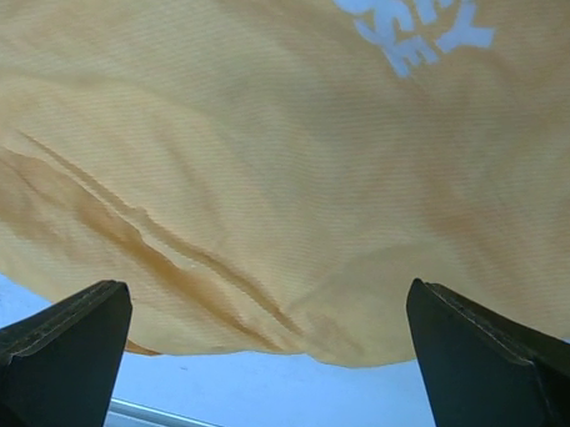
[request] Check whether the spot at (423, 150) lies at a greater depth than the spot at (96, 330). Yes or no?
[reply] Yes.
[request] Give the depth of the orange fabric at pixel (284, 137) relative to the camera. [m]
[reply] Around 0.23 meters.
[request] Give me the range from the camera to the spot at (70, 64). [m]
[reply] Around 0.23 meters.
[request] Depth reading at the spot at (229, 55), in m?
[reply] Around 0.22 meters.
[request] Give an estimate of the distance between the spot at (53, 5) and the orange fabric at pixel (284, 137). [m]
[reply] Around 0.12 meters.
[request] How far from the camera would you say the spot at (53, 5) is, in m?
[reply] Around 0.22 meters.
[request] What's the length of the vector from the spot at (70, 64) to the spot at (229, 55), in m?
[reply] Around 0.08 meters.
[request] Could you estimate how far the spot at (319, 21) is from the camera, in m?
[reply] Around 0.22 meters.
